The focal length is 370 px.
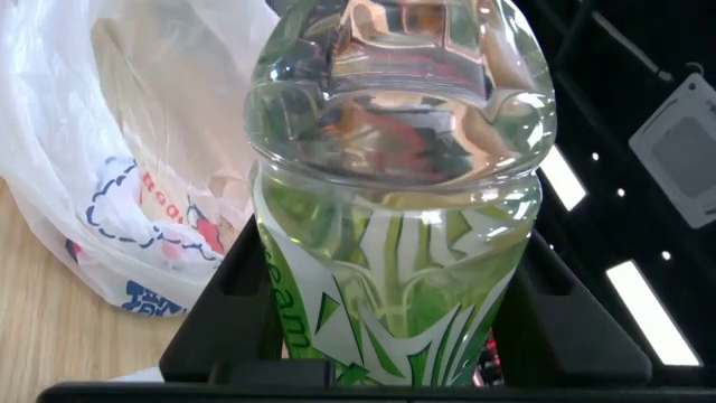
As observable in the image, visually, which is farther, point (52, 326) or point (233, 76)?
point (233, 76)

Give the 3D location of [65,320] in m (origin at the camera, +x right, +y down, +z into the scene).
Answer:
(-0.137, 0.057, 0.169)

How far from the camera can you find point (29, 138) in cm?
15.2

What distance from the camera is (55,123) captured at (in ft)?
0.541

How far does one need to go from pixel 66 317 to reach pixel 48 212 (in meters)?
0.056

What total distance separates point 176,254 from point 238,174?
209 millimetres

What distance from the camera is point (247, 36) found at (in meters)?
0.331

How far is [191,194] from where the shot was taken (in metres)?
0.341

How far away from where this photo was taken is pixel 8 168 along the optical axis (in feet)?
0.471

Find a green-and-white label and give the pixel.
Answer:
[380, 302]

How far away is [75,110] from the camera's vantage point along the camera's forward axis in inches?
6.85

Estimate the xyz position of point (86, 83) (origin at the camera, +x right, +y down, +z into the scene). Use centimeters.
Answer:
(-13.8, -6.0, 18.4)

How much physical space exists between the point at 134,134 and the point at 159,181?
40mm

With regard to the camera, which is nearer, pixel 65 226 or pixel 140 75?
pixel 65 226

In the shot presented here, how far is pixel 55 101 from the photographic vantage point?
167 millimetres

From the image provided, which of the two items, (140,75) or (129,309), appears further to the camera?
(140,75)

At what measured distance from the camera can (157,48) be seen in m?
0.317

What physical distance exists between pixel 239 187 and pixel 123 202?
0.204 m
